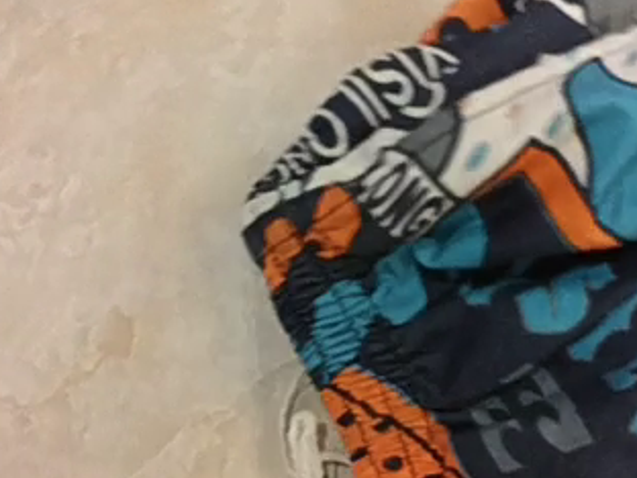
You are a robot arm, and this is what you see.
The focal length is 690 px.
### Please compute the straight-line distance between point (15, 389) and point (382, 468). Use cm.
I'd say 15.5 cm.

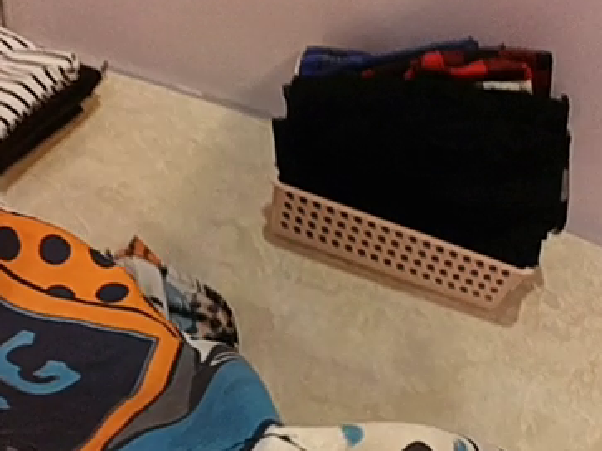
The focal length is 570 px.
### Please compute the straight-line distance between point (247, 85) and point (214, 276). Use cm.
I'd say 31.5 cm.

